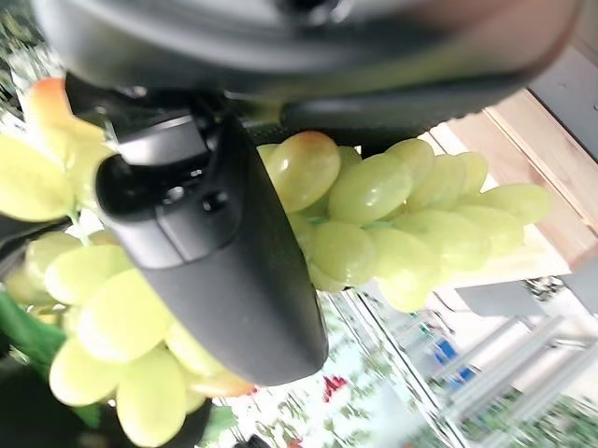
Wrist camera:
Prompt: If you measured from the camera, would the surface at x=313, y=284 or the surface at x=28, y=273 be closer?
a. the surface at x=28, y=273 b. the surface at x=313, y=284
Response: b. the surface at x=313, y=284

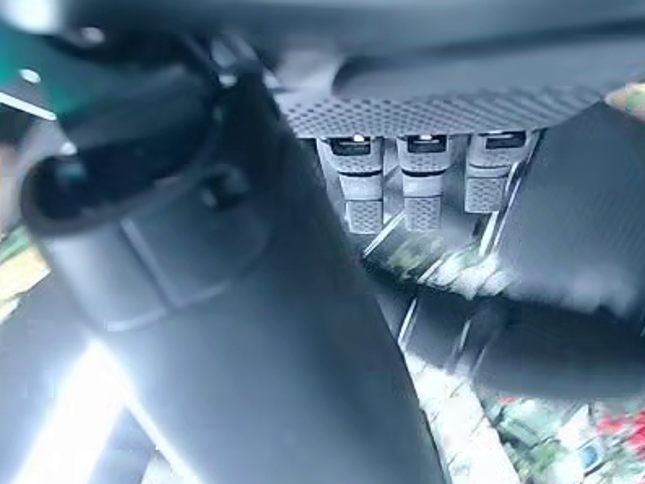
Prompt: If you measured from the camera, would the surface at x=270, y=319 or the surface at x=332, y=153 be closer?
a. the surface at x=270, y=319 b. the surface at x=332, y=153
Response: a. the surface at x=270, y=319

